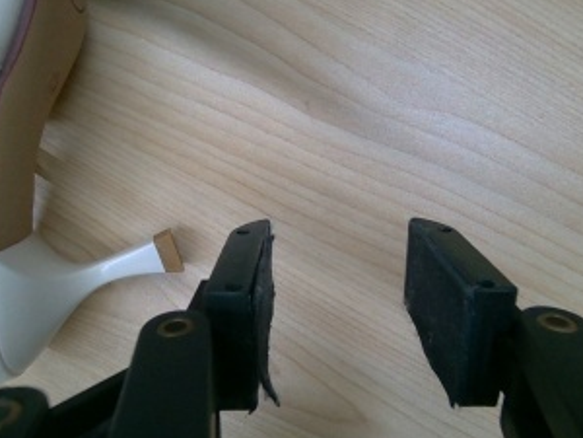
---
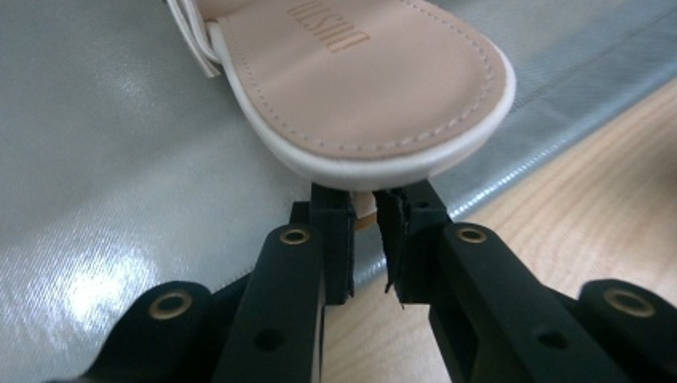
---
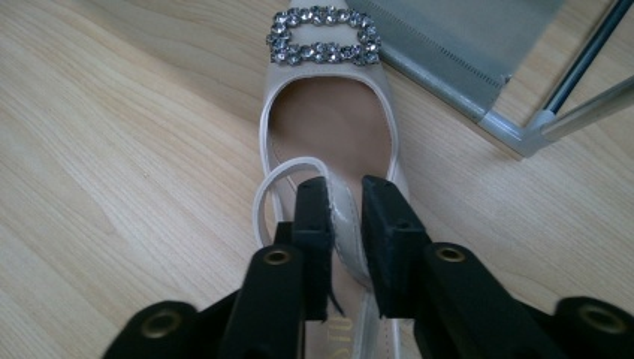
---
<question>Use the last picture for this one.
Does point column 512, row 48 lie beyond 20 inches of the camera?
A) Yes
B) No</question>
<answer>B</answer>
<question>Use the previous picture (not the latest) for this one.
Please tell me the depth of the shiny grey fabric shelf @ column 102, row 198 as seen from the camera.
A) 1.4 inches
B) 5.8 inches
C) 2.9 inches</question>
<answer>B</answer>
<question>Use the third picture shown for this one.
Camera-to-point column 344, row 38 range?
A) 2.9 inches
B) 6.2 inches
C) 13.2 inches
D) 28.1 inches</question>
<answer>B</answer>
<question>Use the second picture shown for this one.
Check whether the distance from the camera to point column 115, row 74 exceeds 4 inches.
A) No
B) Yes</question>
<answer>B</answer>
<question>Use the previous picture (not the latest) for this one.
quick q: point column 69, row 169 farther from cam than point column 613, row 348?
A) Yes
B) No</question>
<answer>A</answer>
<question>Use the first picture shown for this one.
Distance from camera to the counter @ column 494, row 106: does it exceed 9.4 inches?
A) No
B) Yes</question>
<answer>A</answer>
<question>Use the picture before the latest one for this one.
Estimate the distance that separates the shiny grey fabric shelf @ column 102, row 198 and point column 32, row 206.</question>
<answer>1.2 inches</answer>
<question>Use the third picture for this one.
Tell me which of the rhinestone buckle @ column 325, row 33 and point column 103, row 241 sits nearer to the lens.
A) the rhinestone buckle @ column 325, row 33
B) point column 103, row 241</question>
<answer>A</answer>
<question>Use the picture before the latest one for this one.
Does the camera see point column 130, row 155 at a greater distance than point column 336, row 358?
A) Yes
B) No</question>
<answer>A</answer>
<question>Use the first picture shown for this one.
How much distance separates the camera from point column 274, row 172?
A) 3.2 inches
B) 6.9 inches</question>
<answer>B</answer>
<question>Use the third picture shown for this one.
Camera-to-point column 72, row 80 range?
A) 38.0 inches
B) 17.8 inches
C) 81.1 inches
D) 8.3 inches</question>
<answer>D</answer>
